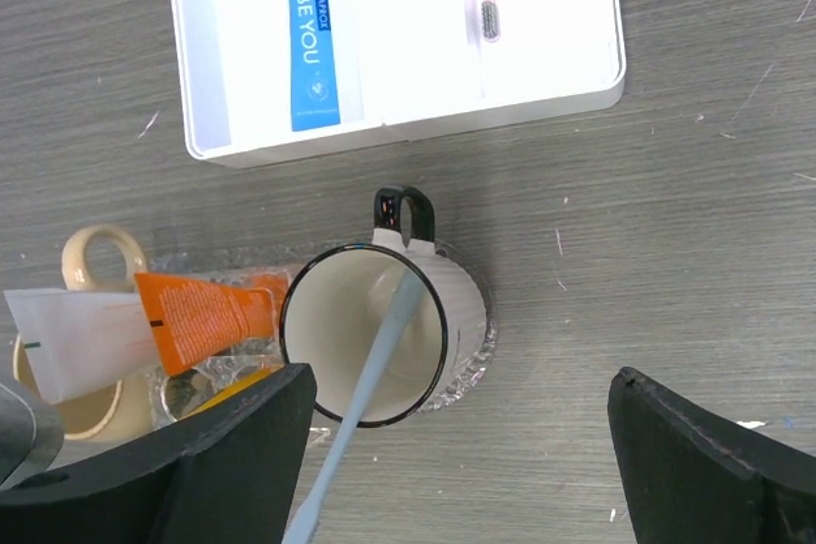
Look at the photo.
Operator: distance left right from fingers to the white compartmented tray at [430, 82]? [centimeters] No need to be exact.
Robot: left: 2
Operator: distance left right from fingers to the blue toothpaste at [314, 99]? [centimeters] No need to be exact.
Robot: left: 9
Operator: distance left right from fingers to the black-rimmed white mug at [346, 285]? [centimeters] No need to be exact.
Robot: left: 6
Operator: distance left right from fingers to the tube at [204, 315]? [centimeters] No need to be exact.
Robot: left: 12
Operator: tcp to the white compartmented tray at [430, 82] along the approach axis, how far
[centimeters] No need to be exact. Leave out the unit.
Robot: 25
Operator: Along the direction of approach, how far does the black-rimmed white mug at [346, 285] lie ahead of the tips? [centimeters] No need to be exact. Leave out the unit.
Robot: 12
